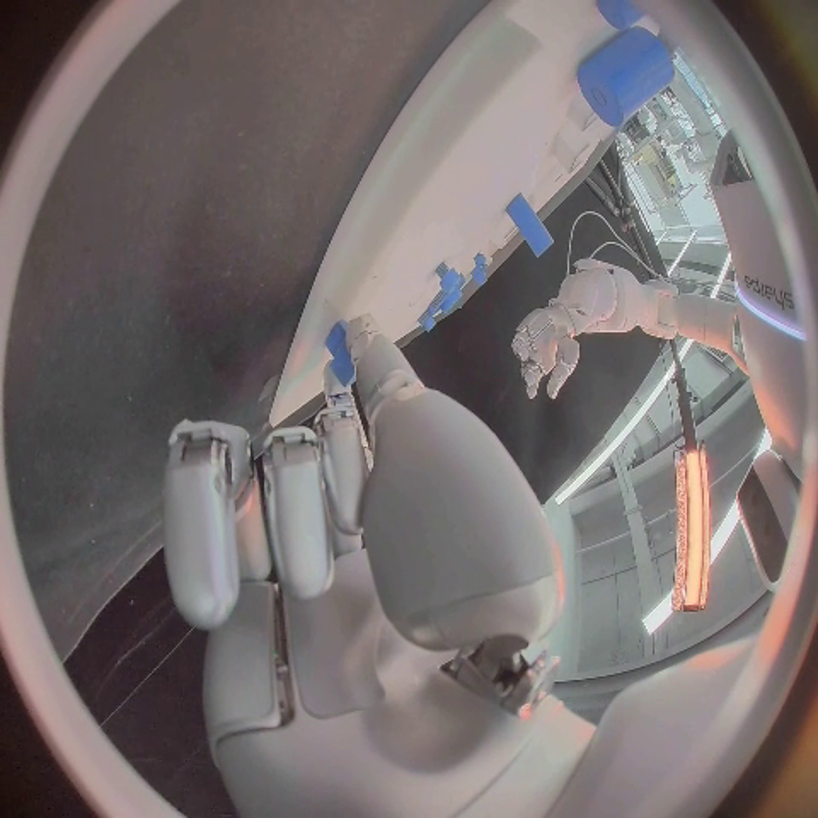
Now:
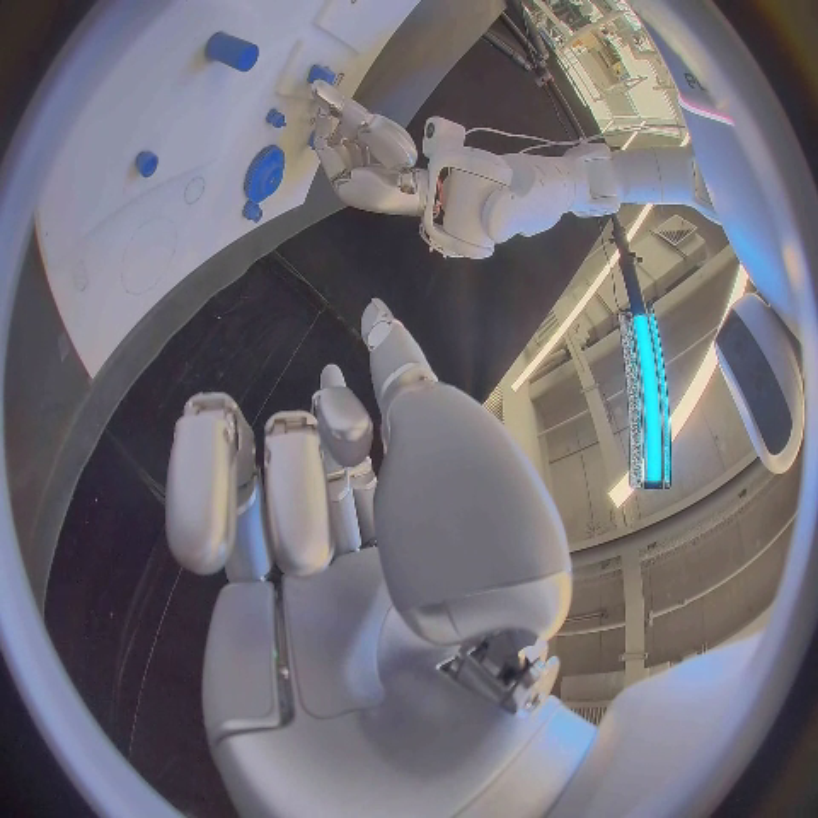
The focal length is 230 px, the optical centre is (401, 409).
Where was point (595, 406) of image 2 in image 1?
[636, 529]
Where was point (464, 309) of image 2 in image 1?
[528, 423]
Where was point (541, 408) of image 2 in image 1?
[580, 525]
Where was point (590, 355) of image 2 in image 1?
[635, 476]
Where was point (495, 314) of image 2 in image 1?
[555, 432]
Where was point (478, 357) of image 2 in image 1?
[534, 470]
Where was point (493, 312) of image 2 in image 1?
[554, 430]
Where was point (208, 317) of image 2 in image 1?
hidden
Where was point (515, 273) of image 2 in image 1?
[578, 395]
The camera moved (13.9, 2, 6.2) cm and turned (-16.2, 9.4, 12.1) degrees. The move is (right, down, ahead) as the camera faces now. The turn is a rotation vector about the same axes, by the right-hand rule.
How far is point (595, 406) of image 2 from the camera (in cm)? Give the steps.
Same point in image 1: (636, 529)
Lens distortion: too large to triangulate
Depth ≈ 191.0 cm
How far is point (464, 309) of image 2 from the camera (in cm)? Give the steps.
Same point in image 1: (528, 423)
Lens distortion: too large to triangulate
Depth ≈ 113.5 cm
